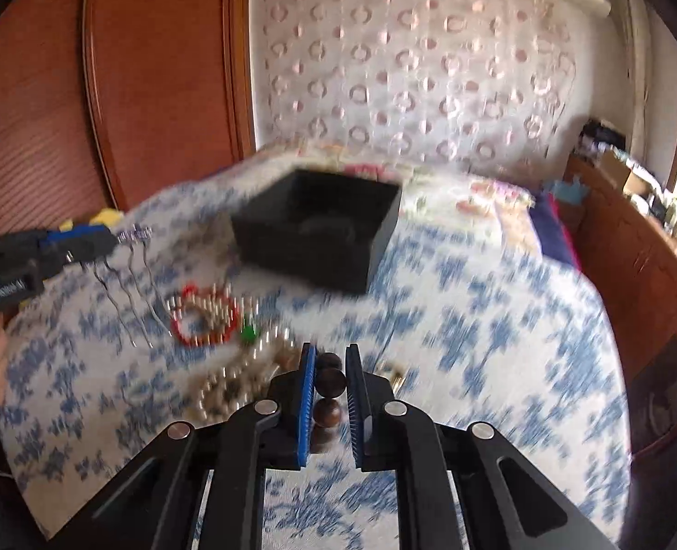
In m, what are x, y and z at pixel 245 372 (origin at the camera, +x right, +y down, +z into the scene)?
(-0.062, 0.064, 0.173)

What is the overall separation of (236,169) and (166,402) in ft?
3.69

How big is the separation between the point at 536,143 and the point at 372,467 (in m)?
2.18

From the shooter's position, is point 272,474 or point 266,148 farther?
point 266,148

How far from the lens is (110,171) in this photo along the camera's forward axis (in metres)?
0.65

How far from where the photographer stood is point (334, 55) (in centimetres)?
157.6

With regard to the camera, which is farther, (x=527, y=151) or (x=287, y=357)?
(x=527, y=151)

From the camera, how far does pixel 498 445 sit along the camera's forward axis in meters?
0.06

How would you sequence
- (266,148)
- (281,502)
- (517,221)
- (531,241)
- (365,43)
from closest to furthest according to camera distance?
1. (281,502)
2. (531,241)
3. (517,221)
4. (266,148)
5. (365,43)

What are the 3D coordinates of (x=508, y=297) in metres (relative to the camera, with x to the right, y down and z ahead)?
(0.164, 0.020, 0.238)

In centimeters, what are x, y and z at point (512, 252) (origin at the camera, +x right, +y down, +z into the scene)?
(20.9, -2.9, 29.3)

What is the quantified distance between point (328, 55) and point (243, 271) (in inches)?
81.05

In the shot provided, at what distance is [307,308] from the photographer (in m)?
0.23

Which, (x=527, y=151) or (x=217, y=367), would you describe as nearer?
(x=217, y=367)

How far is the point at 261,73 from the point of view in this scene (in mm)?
1780

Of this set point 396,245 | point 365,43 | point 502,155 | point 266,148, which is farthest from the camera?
point 502,155

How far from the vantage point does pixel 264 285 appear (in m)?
0.24

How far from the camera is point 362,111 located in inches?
71.37

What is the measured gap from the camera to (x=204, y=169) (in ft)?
3.63

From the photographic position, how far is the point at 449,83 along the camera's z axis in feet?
4.85

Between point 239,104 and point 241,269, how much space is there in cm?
130.4

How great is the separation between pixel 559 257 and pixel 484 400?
92.0 cm

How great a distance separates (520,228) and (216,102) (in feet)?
4.52
